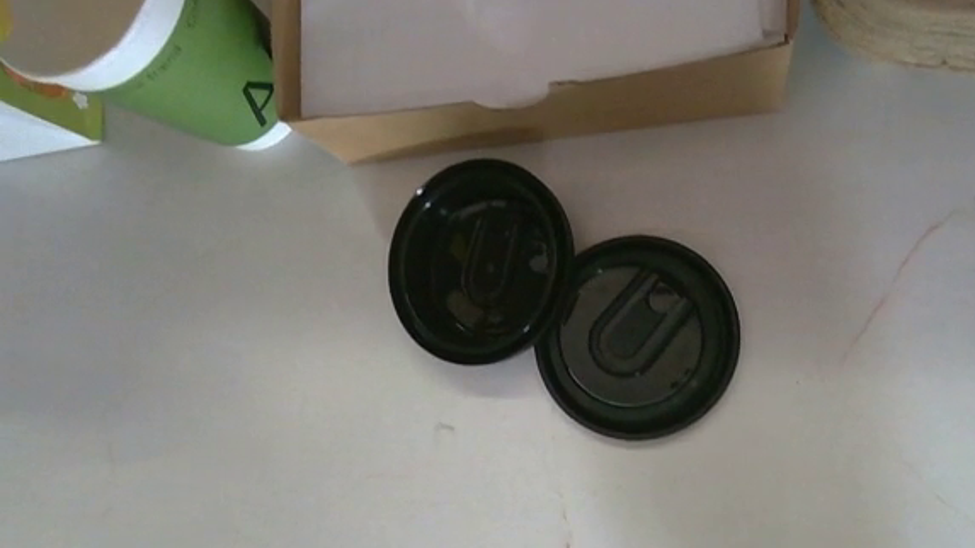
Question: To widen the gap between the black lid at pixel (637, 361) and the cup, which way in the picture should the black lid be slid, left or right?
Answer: right

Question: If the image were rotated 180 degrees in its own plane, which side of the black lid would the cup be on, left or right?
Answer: right

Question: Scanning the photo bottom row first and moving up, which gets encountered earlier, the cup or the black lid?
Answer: the black lid

